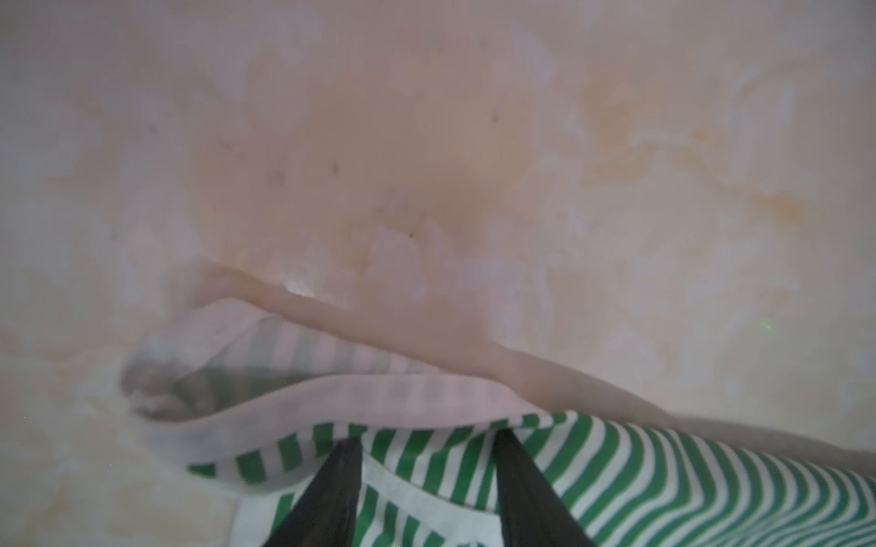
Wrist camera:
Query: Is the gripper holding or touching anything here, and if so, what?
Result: Its two dark fingers appear to be touching the green and white striped fabric.
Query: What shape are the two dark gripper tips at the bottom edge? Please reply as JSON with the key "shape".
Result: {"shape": "narrow and tapered"}
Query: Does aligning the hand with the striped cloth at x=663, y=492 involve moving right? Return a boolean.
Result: True
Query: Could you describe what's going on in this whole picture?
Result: A green and white striped cloth with a pale border lies rumpled and partly folded over along the lower part of the view. It rests on a beige, marbled-looking surface with a few dark specks. Two dark gripper fingers reach in from the bottom edge over the fabric, and the image is somewhat blurry.
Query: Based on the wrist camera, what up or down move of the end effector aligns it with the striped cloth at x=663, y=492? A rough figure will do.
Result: 17 mm down
